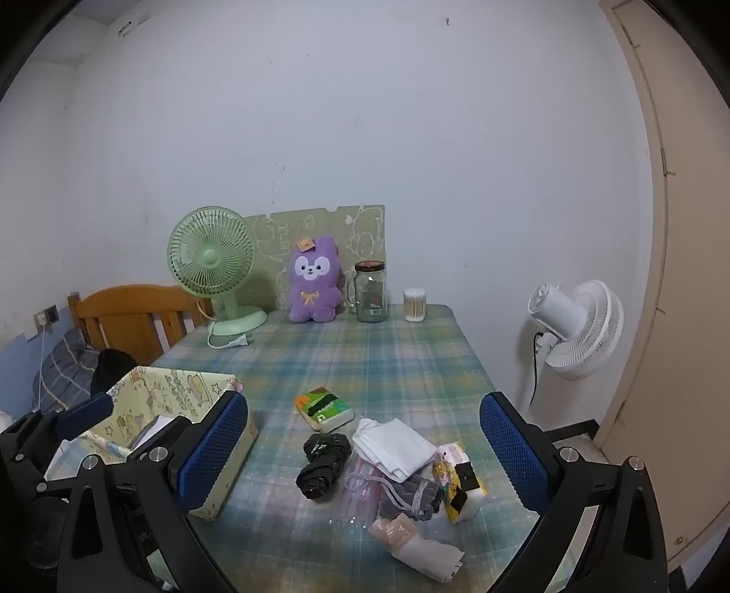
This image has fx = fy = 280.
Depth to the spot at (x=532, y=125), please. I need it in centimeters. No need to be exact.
Approximately 57 centimeters
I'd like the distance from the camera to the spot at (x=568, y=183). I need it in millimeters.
Approximately 622 millimeters
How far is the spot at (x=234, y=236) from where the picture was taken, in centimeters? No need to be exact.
Approximately 56 centimeters
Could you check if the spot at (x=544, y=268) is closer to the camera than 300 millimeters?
No
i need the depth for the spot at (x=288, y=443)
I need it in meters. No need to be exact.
Approximately 0.33 meters
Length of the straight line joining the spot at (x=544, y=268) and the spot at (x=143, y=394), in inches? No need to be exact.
Approximately 40 inches
